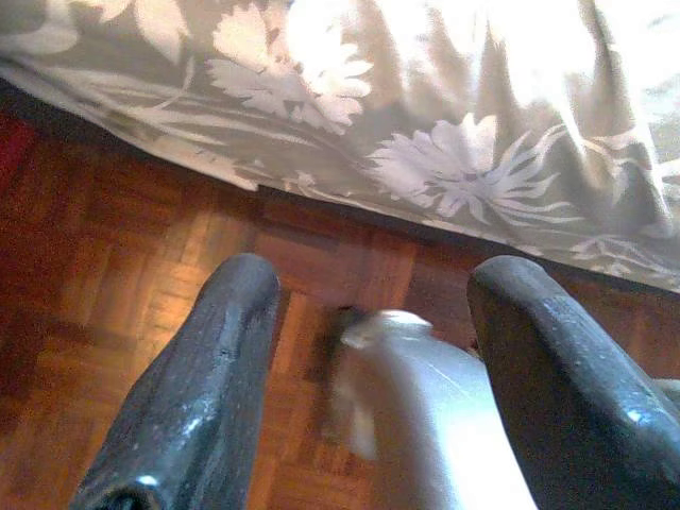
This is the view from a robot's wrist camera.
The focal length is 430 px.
Prompt: Find the depth of the reddish-brown parquet floor seen at (129, 287).
(1) 44 centimeters (2) 67 centimeters
Response: 2

Prompt: What's the depth to the surface at (279, 152)?
(1) 40 centimeters (2) 23 centimeters (3) 7 centimeters (4) 13 centimeters
Response: 1

Prompt: How far does the surface at (336, 57) lie from the point of view of this shot?
(1) 27 centimeters (2) 13 centimeters
Response: 1

Prompt: Which is nearer to us in this shot, the surface at (370, 198) or the surface at (290, 145)?
(1) the surface at (290, 145) (2) the surface at (370, 198)
Response: 1

Prompt: Any idea how far the surface at (596, 261) is from the reddish-brown parquet floor seen at (129, 287)?
(1) 36 centimeters (2) 64 centimeters (3) 12 centimeters (4) 20 centimeters
Response: 2

